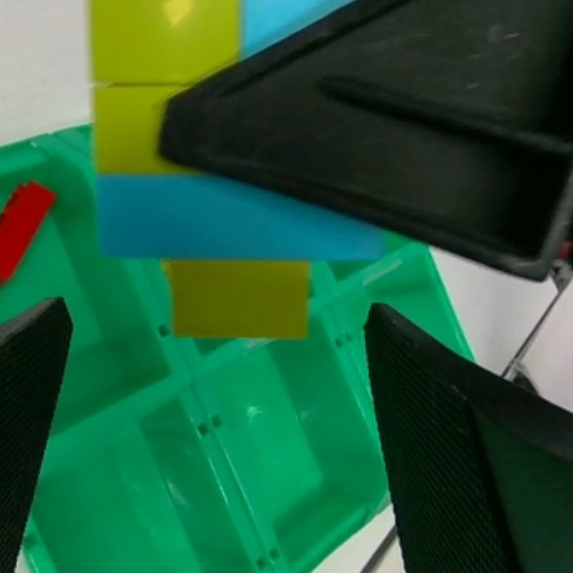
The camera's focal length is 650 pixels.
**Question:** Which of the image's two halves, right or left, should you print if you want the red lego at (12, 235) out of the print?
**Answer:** Right

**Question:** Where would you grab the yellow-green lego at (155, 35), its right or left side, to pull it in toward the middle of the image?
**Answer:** Right

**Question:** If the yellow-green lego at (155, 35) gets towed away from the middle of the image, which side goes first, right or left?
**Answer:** Left

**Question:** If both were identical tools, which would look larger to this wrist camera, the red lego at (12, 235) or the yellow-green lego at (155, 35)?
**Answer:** The yellow-green lego

